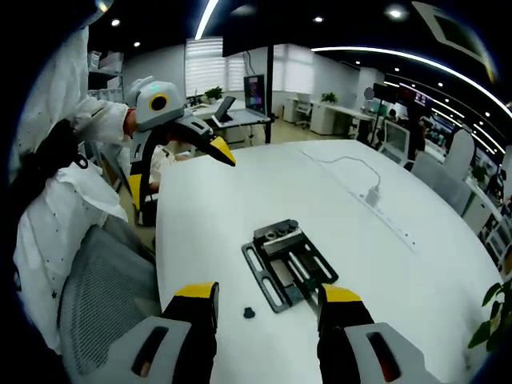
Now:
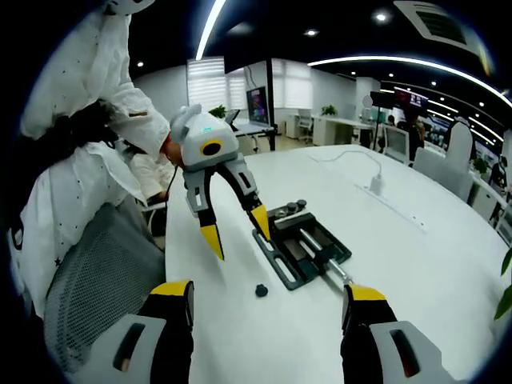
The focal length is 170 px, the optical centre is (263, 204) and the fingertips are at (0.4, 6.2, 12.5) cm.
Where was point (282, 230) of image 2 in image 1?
[270, 254]
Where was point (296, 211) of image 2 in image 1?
[286, 233]
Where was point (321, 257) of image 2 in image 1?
[308, 286]
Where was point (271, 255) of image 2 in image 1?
[260, 276]
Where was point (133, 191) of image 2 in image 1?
[111, 209]
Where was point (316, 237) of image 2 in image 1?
[305, 262]
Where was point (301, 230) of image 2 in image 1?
[290, 253]
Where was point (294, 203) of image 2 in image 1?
[284, 223]
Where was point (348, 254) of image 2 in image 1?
[335, 278]
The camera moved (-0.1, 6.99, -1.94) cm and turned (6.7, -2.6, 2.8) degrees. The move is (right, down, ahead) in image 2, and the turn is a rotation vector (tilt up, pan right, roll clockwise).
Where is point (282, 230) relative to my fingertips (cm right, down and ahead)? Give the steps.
In image 1: (270, 254)
Lens distortion: small
With the camera's turn undone = (270, 254) rotated by (-6.7, 2.6, -2.8) degrees = (281, 276)
Shift in y = 276 - 230 = 46 px
Pixels from centre = 276 - 204 = 72 px
Depth = (focal length * move down - pixels from centre * move ahead) / shift = (170 * 6.99 - 72 * (-1.94)) / 46 = (1188.3 - (-139.68)) / 46 = 1327.98 / 46 = 28.9 cm
Right of the camera ~ 3.2 cm
Down from the camera ~ 4.6 cm
From the fingertips = (right, down, depth) - fingertips = (3.2, 4.6, 28.9) - (0.4, 6.2, 12.5) = (2.8, -1.6, 16.4) cm
Between the fingers? no
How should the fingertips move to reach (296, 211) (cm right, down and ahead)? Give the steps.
In image 1: (286, 233)
Lens distortion: small
With the camera's turn undone = (286, 233) rotated by (-6.7, 2.6, -2.8) degrees = (297, 253)
Shift in y = 253 - 211 = 42 px
Pixels from centre = 253 - 204 = 49 px
Depth = (focal length * move down - pixels from centre * move ahead) / shift = (170 * 6.99 - 49 * (-1.94)) / 42 = (1188.3 - (-95.06)) / 42 = 1283.36 / 42 = 30.6 cm
Right of the camera = (x - centre x) * depth / focal length = (296 - 263) * 30.6 / 170 = 5.9 cm
Down from the camera = (y - centre y) * depth / focal length = (211 - 204) * 30.6 / 170 = 1.3 cm
From the fingertips = (right, down, depth) - fingertips = (5.9, 1.3, 30.6) - (0.4, 6.2, 12.5) = (5.5, -4.9, 18.1) cm
Between the fingers? no
